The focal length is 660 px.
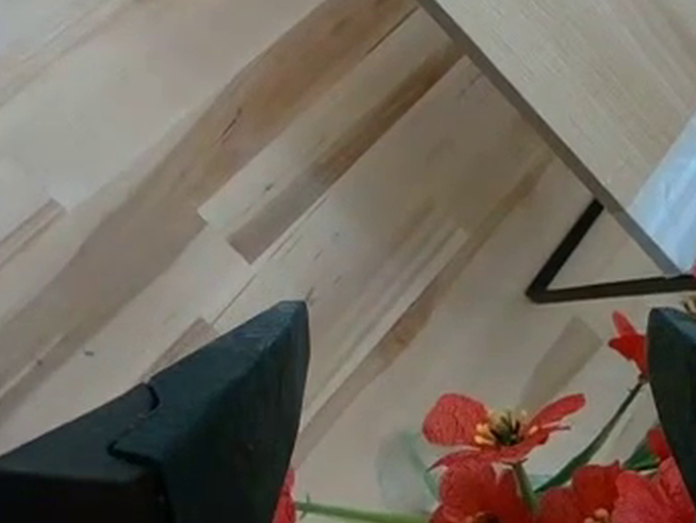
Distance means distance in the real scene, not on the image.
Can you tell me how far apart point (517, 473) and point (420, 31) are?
13.54 inches

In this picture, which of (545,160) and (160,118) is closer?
(160,118)

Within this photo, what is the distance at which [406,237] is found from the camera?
0.414 meters

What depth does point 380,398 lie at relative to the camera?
40.0 cm

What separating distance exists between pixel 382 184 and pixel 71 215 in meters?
0.176

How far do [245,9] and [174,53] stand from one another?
52 millimetres

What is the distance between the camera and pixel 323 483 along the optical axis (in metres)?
0.387

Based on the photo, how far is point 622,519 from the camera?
0.439 ft

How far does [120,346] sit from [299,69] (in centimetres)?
19.0

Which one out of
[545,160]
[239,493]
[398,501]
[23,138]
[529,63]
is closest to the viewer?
[239,493]

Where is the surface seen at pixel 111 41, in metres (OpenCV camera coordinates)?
(-0.131, -0.124, 0.379)

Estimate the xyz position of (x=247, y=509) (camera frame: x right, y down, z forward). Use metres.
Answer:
(-0.012, 0.029, 0.081)

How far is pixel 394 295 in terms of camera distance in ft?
1.338

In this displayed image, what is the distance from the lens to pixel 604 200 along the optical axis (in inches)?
11.48

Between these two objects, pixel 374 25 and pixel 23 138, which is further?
pixel 374 25

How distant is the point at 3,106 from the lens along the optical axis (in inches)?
14.25

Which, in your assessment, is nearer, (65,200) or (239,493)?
(239,493)

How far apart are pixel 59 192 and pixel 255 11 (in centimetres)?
15.5

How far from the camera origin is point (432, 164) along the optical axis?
0.423m

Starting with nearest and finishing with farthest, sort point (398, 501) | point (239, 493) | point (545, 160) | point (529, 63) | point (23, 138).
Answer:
1. point (239, 493)
2. point (529, 63)
3. point (23, 138)
4. point (398, 501)
5. point (545, 160)

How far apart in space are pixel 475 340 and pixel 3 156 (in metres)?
0.288

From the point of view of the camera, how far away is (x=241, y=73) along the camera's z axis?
1.297 ft

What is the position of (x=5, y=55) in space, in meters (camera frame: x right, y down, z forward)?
(-0.181, -0.110, 0.364)
